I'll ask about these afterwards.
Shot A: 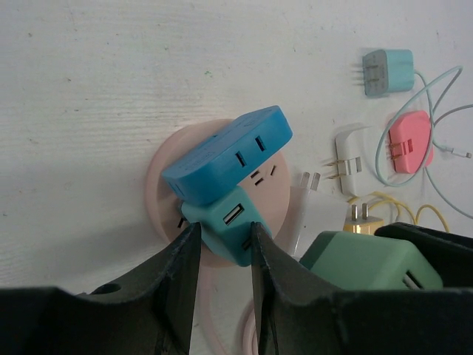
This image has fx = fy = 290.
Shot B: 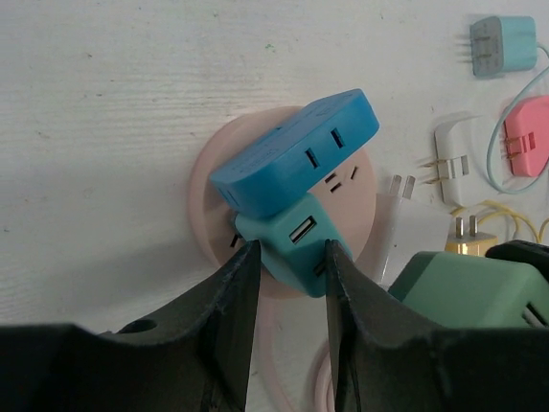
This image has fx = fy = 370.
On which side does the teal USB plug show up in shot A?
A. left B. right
B
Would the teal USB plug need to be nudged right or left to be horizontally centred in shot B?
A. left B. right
A
